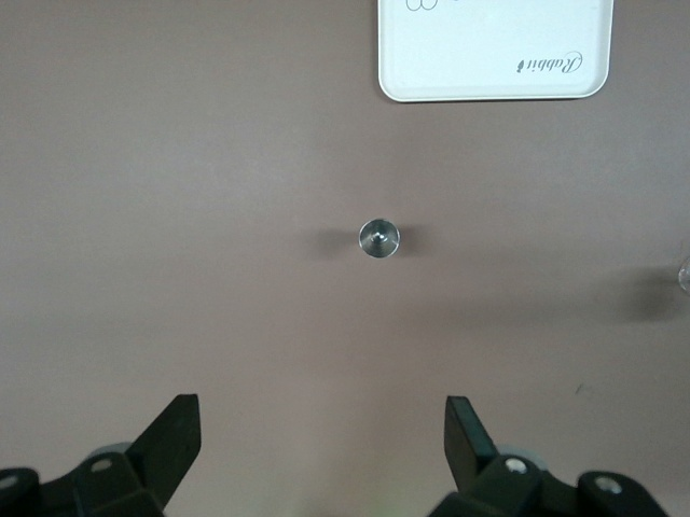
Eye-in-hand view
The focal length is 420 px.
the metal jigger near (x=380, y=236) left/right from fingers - 5.5 cm to the right
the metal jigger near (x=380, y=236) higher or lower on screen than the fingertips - Higher
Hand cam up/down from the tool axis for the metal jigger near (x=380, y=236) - Up
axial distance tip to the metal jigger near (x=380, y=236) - 43.9 cm
